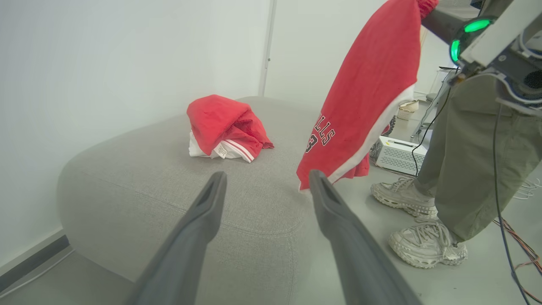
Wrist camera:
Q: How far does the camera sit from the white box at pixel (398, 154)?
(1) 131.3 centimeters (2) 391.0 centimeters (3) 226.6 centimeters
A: 1
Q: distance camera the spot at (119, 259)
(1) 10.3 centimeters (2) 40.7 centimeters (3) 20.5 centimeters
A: 2
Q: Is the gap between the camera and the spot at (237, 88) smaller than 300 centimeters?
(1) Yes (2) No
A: 1
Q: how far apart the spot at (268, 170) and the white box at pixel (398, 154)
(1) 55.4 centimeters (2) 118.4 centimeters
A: 2
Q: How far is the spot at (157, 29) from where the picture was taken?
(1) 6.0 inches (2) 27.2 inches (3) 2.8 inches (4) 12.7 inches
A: 2
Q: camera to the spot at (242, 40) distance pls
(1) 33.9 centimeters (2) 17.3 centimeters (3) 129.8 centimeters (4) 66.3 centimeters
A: 3
